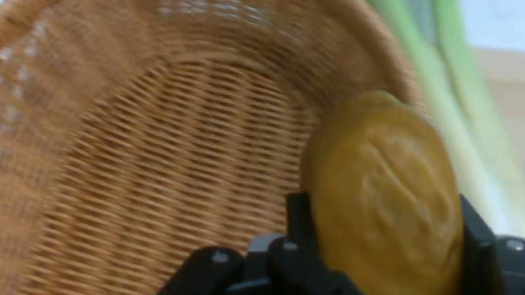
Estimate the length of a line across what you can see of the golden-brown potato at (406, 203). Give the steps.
Real span ≈ 3.9 cm
Edges: (315, 229), (458, 190)
Span in pixels = √((458 - 315)² + (229 - 190)²) = 148 px
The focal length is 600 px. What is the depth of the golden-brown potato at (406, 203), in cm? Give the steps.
Distance from the camera = focal length · real span / span in pixels = 600 · 3.9 / 148 = 15.8 cm
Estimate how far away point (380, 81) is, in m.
0.33
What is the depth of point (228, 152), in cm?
36.3
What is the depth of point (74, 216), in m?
0.36
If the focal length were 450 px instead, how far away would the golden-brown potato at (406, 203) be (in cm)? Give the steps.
Distance from the camera = focal length · real span / span in pixels = 450 · 3.9 / 148 = 11.9 cm
